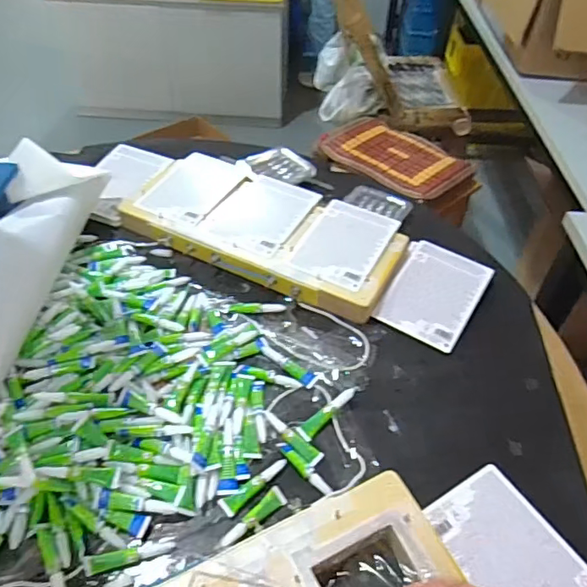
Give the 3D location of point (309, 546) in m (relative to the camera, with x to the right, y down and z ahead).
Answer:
(0.015, 0.234, 0.490)

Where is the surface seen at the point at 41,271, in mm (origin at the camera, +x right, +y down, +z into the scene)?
(-316, -28, 666)

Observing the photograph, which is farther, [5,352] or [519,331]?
[519,331]

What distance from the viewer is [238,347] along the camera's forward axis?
2.214 feet

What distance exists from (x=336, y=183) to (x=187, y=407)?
1.685 ft

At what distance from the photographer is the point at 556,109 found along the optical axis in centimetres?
130.2

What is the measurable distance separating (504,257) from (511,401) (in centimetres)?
160.5

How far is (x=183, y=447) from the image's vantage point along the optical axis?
1.880 feet

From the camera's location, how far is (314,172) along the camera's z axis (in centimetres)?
94.1

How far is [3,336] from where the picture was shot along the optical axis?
0.593 meters

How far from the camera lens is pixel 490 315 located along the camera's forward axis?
728 mm

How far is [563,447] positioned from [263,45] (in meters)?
2.165

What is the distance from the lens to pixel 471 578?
508 mm

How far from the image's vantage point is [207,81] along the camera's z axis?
8.028 feet

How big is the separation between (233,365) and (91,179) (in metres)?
0.372

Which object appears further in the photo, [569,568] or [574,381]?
[574,381]

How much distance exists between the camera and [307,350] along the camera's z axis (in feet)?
2.244

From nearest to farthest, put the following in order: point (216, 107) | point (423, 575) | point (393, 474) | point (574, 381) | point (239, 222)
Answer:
point (423, 575)
point (393, 474)
point (574, 381)
point (239, 222)
point (216, 107)

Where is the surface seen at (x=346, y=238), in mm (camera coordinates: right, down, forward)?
(77, -81, 778)

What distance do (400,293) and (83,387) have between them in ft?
1.408

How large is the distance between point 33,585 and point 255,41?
227.7 cm

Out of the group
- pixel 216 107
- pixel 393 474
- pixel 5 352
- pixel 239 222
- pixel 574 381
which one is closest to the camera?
pixel 393 474
